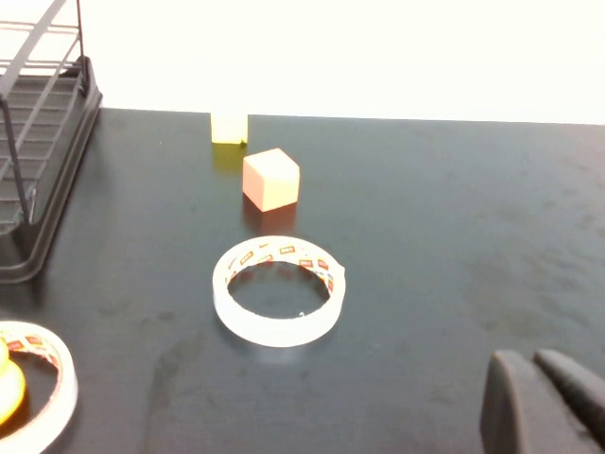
For the orange block @ <271, 175>, the width is five centimetres.
Along the camera's viewing axis, the rack @ <55, 111> is fifty-six centimetres out.
The orange block @ <271, 175> sits forty-seven centimetres from the camera.
